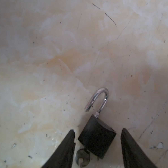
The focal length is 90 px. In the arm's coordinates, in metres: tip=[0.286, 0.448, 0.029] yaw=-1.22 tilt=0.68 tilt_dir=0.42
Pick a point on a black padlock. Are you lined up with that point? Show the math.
Black padlock: at (96, 140)
Spot straight below the gripper: (96, 135)
Error right in the picture ~ 0.000 m
Error up in the picture ~ -0.005 m
Picture right, in the arm's axes = (cos(yaw), sin(yaw)) = (cos(-1.22), sin(-1.22)) = (0.344, -0.939)
Picture up, in the arm's axes = (-sin(yaw), cos(yaw)) = (0.939, 0.344)
Move = error right * picture right + error up * picture up = 0.000 * (0.344, -0.939) + (-0.005) * (0.939, 0.344) = (-0.005, -0.002) m
Target = tip + move = (0.286, 0.448) + (-0.005, -0.002) = (0.281, 0.446) m
Distance to move = sqrt((-0.005)**2 + (-0.002)**2) = 0.005 m
Lined up (within 0.02 m)? 0.005 < 0.02, so yes
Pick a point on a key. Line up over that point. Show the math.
Key: at (82, 156)
Spot straight below the gripper: (96, 135)
Error right in the picture ~ -0.016 m
Error up in the picture ~ -0.024 m
Picture right, in the arm's axes = (cos(yaw), sin(yaw)) = (cos(-1.22), sin(-1.22)) = (0.344, -0.939)
Picture up, in the arm's axes = (-sin(yaw), cos(yaw)) = (0.939, 0.344)
Move = error right * picture right + error up * picture up = -0.016 * (0.344, -0.939) + (-0.024) * (0.939, 0.344) = (-0.028, 0.007) m
Target = tip + move = (0.286, 0.448) + (-0.028, 0.007) = (0.258, 0.455) m
Distance to move = sqrt((-0.028)**2 + 0.007**2) = 0.029 m
Lined up before the move (within 0.02 m)? 0.029 >= 0.02, so no
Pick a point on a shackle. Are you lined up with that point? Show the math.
Shackle: at (99, 98)
Spot straight below the gripper: (96, 135)
Error right in the picture ~ 0.003 m
Error up in the picture ~ 0.035 m
Picture right, in the arm's axes = (cos(yaw), sin(yaw)) = (cos(-1.22), sin(-1.22)) = (0.344, -0.939)
Picture up, in the arm's axes = (-sin(yaw), cos(yaw)) = (0.939, 0.344)
Move = error right * picture right + error up * picture up = 0.003 * (0.344, -0.939) + 0.035 * (0.939, 0.344) = (0.034, 0.009) m
Target = tip + move = (0.286, 0.448) + (0.034, 0.009) = (0.320, 0.457) m
Distance to move = sqrt(0.034**2 + 0.009**2) = 0.035 m
Lined up (within 0.02 m)? 0.035 >= 0.02, so no
